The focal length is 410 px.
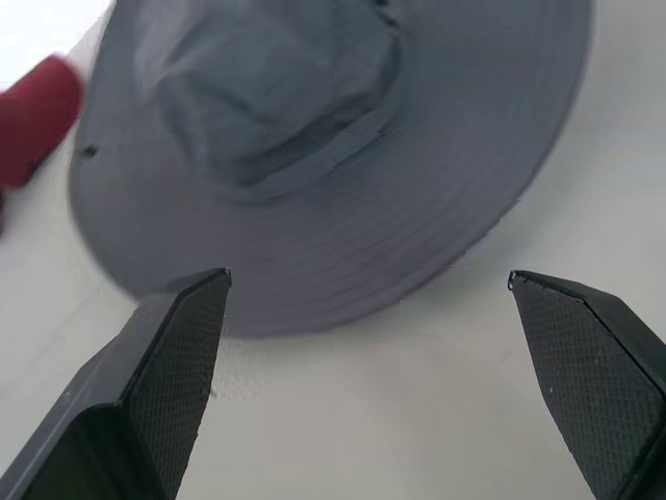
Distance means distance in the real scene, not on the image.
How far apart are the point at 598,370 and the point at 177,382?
7.2 cm

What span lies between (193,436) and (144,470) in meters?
0.02

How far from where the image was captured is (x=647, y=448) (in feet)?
0.20

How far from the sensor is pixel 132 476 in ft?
0.20

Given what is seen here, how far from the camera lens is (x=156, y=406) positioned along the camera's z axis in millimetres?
62

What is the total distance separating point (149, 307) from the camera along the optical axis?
7.3cm

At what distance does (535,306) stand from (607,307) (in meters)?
0.02

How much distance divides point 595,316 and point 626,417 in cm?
1.6

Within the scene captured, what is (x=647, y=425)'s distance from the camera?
0.06 metres

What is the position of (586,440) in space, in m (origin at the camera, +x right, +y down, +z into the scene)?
(0.046, 0.034, 0.073)

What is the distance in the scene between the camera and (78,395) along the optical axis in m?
0.06

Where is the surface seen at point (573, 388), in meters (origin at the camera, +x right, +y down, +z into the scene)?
(0.046, 0.026, 0.077)

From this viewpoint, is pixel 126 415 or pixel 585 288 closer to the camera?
pixel 126 415

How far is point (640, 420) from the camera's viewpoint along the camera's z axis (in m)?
0.06

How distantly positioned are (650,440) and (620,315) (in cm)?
2.0

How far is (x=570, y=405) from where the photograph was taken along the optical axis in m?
0.08

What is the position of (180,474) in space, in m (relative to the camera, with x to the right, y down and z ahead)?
(-0.027, 0.039, 0.071)

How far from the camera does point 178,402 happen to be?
0.07 m

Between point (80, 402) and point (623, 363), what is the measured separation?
3.17 inches
